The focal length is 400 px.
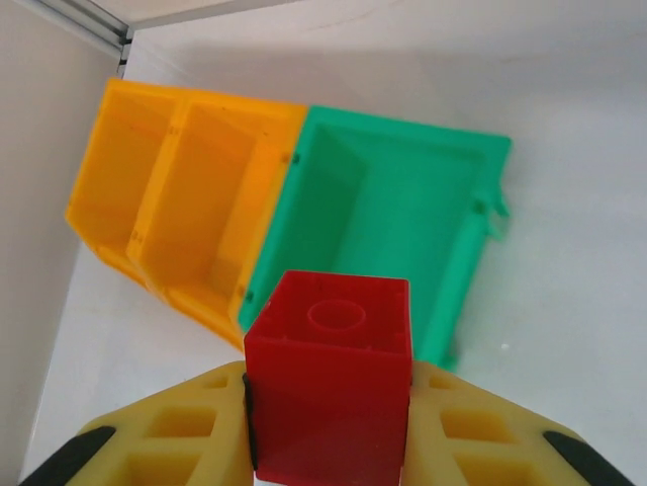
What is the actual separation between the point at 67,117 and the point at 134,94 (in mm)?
264

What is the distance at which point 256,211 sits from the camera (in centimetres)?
35.1

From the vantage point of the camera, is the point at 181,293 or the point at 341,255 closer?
the point at 341,255

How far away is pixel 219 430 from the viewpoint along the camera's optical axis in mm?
63

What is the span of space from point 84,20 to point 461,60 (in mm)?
506

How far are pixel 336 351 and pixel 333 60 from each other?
12.61 inches

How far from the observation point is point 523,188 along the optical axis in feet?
0.814

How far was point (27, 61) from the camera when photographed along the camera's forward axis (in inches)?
19.38

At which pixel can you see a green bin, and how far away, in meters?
(404, 137), 0.211 meters

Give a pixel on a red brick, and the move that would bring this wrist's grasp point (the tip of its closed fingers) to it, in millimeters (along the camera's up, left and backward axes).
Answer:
(329,376), offset (10, 0, 22)

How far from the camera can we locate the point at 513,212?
0.249m

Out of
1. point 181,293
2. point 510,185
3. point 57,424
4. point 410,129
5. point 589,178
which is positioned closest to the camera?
point 410,129

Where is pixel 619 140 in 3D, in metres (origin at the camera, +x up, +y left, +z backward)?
(0.059, -0.171, -0.226)

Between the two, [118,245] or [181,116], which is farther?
[118,245]

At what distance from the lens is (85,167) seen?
37.0 centimetres

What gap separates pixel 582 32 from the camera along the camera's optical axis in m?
0.244

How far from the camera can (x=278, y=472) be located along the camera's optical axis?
8.1cm

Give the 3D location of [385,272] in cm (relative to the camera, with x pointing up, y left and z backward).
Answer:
(-2.1, -4.6, -28.3)

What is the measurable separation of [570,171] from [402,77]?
0.450ft
